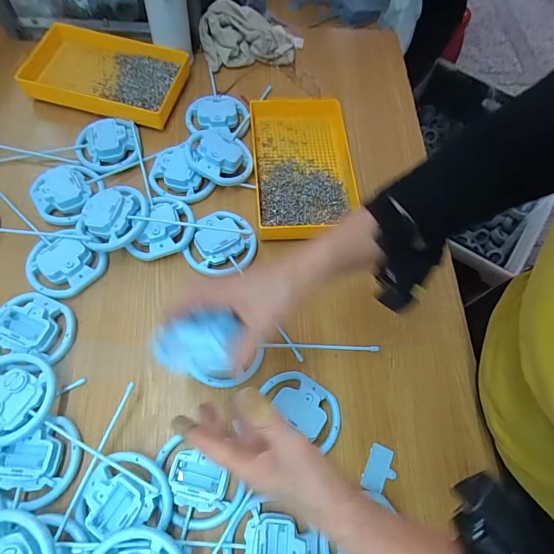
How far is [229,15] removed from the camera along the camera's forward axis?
0.744m

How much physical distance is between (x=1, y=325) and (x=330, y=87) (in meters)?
0.702

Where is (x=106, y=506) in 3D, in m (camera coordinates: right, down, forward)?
(-0.179, 0.241, 0.334)

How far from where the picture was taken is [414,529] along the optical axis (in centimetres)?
23.8

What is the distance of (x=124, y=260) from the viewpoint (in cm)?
50.5

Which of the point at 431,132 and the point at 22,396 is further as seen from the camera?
the point at 431,132

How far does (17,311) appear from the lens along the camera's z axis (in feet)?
1.409

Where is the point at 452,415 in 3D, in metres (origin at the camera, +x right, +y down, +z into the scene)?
(0.221, 0.179, 0.449)

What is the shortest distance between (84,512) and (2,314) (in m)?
0.267

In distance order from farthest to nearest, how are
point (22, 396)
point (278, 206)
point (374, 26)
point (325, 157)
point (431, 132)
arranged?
1. point (431, 132)
2. point (374, 26)
3. point (325, 157)
4. point (278, 206)
5. point (22, 396)

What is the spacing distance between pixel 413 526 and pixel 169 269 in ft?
1.312

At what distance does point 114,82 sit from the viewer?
0.663 meters

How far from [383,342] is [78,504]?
41.3 cm

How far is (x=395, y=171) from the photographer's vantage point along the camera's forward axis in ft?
2.954

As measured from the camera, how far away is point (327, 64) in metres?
0.789

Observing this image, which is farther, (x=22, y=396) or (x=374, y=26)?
(x=374, y=26)

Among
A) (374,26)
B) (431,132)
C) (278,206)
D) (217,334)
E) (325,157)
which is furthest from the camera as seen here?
(431,132)

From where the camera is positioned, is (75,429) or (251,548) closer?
(251,548)

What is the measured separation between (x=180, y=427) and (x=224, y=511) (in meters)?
0.149

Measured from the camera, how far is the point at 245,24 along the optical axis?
734 millimetres

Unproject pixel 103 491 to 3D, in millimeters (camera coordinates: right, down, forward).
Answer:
(-184, 227, 338)

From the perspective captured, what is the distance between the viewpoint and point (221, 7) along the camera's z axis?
75.8 cm

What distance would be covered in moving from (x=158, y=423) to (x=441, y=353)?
0.382 meters
